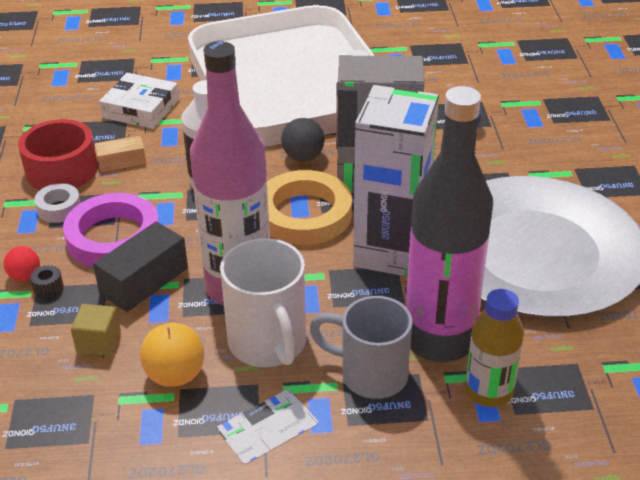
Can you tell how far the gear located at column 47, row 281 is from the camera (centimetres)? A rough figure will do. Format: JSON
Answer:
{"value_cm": 112}
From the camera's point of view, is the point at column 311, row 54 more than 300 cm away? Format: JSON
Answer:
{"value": false}
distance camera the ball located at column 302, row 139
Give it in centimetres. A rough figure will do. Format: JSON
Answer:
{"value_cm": 128}
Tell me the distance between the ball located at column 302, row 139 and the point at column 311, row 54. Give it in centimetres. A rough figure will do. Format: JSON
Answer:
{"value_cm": 28}
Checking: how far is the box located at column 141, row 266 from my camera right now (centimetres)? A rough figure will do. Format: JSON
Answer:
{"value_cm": 110}
